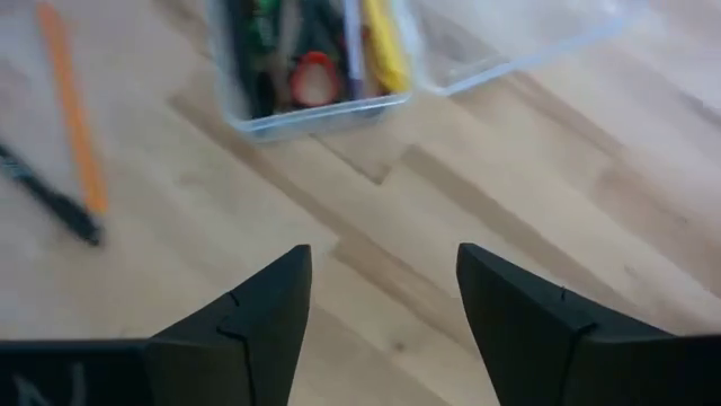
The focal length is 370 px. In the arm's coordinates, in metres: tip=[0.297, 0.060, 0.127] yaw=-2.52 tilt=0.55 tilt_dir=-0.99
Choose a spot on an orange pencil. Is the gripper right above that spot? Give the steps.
Orange pencil: at (83, 152)
Where the gripper would land: (368, 270)
Offset right in the image ≈ -0.195 m
Offset up in the image ≈ 0.077 m
Image right, in the arm's axes = (cos(yaw), sin(yaw)) = (cos(-2.52), sin(-2.52)) = (-0.813, -0.582)
Image up, in the arm's axes = (-sin(yaw), cos(yaw)) = (0.582, -0.813)
Move = offset right × image right + offset up × image up = -0.195 × (-0.813, -0.582) + 0.077 × (0.582, -0.813) = (0.203, 0.051) m
New position = tip + move = (0.297, 0.060) + (0.203, 0.051) = (0.500, 0.111) m
Distance to move = √(0.203² + 0.051²) = 0.209 m
Lined up (within 0.02 m)? 0.209 ≥ 0.02, so no
